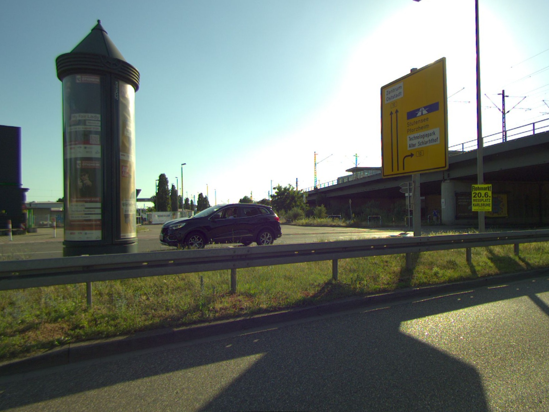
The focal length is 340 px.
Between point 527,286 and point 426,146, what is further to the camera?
point 426,146

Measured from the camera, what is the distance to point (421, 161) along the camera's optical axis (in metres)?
10.0

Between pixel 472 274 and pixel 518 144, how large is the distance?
25.6m

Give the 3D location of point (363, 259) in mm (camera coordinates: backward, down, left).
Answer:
(-7013, 1072, -1864)

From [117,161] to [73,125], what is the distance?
1070mm

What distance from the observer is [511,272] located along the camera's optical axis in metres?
7.07

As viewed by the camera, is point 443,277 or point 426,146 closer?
point 443,277

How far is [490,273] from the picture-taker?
22.2ft

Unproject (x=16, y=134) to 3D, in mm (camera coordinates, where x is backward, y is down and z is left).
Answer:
(-24412, -4927, 18513)

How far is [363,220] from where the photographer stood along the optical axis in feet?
114

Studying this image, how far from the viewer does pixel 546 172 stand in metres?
36.7

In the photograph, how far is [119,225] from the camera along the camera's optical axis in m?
7.54

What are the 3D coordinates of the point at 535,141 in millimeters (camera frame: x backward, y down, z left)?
(-25415, -4654, -19647)

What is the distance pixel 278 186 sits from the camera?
62.4 meters

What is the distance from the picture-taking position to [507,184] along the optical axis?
129 feet

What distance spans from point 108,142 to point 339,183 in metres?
58.4

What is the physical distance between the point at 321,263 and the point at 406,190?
20.6m

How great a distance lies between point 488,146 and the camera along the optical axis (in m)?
29.0

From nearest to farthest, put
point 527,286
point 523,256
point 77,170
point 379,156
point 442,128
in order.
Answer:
point 527,286, point 77,170, point 523,256, point 442,128, point 379,156

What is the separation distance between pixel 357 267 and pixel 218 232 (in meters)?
6.14

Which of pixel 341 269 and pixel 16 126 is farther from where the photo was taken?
pixel 16 126

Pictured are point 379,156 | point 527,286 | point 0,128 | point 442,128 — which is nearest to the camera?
point 527,286

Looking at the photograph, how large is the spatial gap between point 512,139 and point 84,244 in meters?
30.7
